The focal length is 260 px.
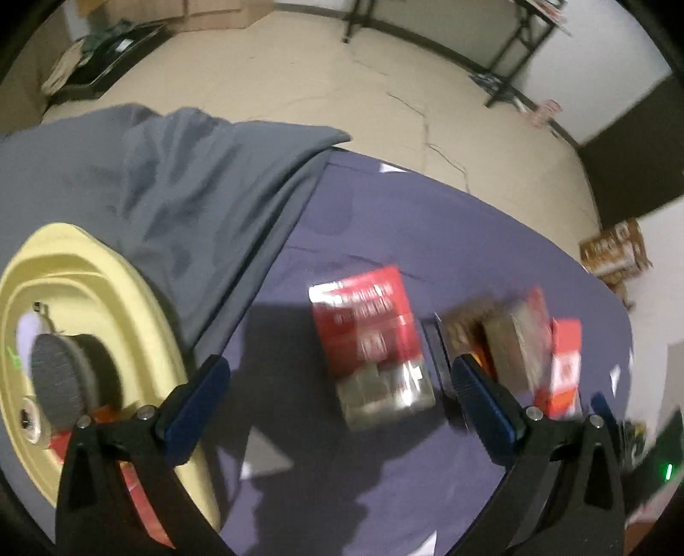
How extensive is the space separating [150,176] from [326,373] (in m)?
0.164

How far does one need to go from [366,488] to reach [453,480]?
0.070 m

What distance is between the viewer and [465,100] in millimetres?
971

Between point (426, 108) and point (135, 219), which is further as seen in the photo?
point (426, 108)

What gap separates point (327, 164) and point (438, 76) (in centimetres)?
140.4

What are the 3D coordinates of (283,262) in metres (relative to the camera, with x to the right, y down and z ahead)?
(-0.033, -0.014, 0.150)

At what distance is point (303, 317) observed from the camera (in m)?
0.148

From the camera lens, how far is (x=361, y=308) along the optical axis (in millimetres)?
131

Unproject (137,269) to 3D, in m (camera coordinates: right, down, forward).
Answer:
(-0.116, -0.010, 0.116)

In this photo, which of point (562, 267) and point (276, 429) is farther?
point (562, 267)

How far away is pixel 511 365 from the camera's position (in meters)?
0.123

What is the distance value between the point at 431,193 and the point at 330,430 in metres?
0.177

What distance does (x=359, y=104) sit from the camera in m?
0.790

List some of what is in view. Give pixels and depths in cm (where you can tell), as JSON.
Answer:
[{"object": "grey cloth", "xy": [171, 180], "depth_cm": 12.7}, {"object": "yellow basin", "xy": [107, 308]}, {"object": "red-and-silver box", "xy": [372, 338], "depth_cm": 12.9}]

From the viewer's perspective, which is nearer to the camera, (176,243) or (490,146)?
(176,243)

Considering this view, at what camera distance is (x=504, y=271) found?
0.594ft

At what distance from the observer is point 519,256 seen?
0.618ft

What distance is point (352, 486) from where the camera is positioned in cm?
13.3
